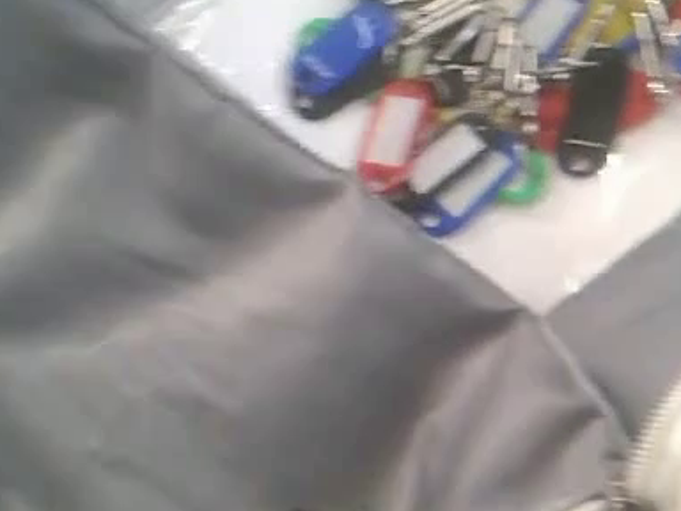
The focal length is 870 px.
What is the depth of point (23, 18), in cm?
31.9
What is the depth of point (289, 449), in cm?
29.7
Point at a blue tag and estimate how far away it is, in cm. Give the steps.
Location: (353, 41)
Edges: (294, 89), (393, 10)
Size in the image = sqrt((393 - 294)^2 + (89 - 10)^2) = 127 px
Actual size ≈ 5.0 cm
Depth = focal length * actual size / size in the image = 870 * 5.0 / 127 = 34.3 cm
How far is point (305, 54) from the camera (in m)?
0.349
